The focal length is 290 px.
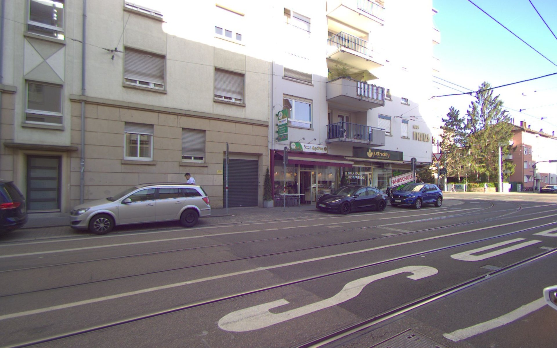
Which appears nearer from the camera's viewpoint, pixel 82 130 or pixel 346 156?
pixel 82 130

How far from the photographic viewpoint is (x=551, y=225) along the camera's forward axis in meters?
9.70

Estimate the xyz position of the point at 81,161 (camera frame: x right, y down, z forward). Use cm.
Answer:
(-814, -56, 1166)

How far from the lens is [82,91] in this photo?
1177 cm

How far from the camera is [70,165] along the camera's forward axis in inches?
453

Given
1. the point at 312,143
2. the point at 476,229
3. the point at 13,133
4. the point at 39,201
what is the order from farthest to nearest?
the point at 312,143
the point at 39,201
the point at 13,133
the point at 476,229

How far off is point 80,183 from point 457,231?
13730 mm

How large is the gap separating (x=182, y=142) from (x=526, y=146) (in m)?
73.3

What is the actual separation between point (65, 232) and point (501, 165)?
212 feet

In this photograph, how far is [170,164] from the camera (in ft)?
44.8

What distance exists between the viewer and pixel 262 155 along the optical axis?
16465 millimetres

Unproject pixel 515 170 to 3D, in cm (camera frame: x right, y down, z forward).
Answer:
(4771, -105, 5812)

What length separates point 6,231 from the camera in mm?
8470

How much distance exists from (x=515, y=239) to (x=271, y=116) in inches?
490

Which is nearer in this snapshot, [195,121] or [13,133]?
[13,133]

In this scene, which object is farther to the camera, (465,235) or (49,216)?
(49,216)

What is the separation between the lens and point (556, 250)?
622 centimetres

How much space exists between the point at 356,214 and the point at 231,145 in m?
7.31

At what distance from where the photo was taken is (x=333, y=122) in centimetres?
2108

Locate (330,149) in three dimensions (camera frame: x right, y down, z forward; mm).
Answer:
(3422, -1744, 19470)

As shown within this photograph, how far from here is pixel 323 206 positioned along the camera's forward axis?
48.8 ft

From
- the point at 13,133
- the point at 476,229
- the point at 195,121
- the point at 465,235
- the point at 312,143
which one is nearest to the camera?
the point at 465,235

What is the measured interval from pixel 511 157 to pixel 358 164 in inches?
2157
